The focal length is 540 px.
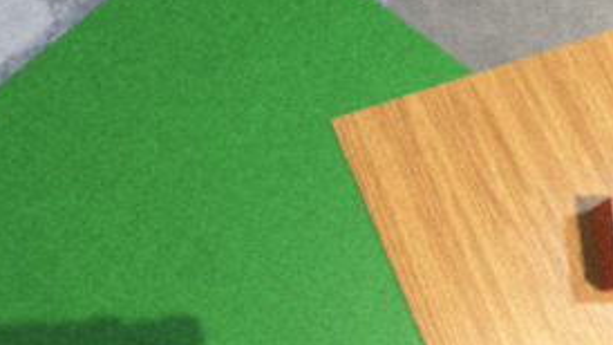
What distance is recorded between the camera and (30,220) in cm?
40.3

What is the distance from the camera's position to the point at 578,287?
0.36m

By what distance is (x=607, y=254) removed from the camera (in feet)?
1.16

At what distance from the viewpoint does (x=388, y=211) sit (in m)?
0.39
